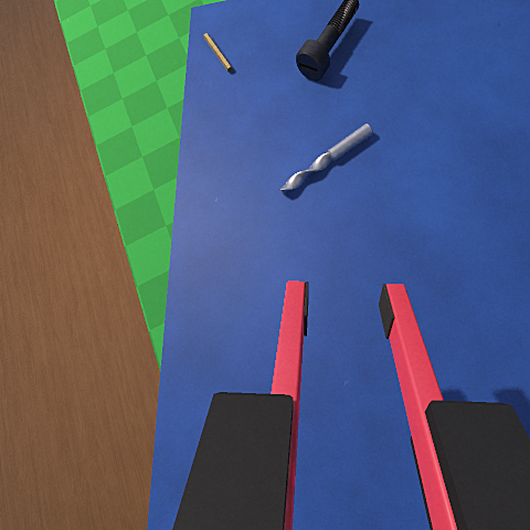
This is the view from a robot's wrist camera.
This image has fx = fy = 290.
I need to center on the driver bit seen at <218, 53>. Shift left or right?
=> left
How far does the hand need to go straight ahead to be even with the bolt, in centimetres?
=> 17.4
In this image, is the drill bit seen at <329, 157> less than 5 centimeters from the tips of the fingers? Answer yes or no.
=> No
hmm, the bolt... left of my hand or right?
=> left
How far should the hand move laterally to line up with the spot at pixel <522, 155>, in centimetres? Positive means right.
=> 11.7
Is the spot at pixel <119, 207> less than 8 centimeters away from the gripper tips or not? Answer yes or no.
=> No
